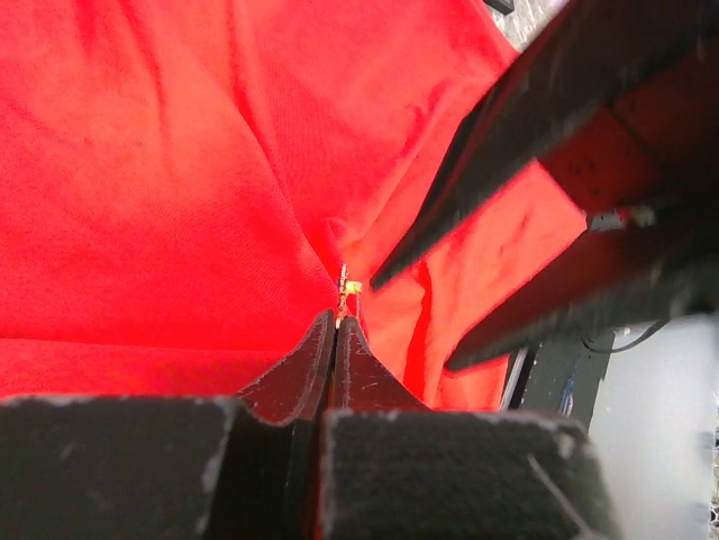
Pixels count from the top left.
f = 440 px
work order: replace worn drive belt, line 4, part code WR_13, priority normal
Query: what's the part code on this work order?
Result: WR_13
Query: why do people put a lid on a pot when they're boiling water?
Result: it traps the heat so the water boils faster.
Query: Which is closer to where the photo was taken from, point column 646, row 203 or point column 552, row 48?
Result: point column 552, row 48
Query: Find the depth of the tiny gold brooch at column 348, row 287. Give it in cm.
Result: approximately 16.0 cm
Query: Tell me which of point column 410, row 451 and point column 531, row 73 is more distant from the lens.
Result: point column 531, row 73
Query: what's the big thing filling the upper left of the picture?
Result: a piece of red fabric
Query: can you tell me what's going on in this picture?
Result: dark pointed gripper jaws are close to a tiny gold-coloured item in front of some wrinkled red fabric.
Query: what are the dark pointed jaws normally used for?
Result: gripping and picking things up
